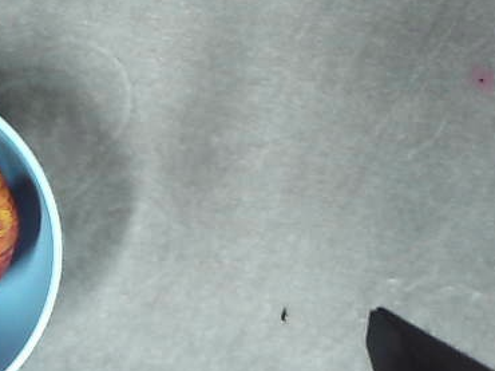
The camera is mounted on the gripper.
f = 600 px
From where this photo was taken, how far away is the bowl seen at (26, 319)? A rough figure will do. 21 cm.
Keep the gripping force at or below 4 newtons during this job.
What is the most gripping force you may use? 4 newtons
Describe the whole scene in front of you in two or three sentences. A mostly empty grey surface with faint scuffs fills the view. At the left edge, part of a round blue container with a pale rim holds an orange-red item with a yellowish patch. A dark shape pokes in at the lower right, and there is a small black speck near the bottom and a pinkish spot at the upper right.
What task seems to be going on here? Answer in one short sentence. It may be a pick-and-place task, but a single view doesn't make that certain.
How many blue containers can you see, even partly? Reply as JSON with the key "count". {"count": 1}
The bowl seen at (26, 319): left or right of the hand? Left.
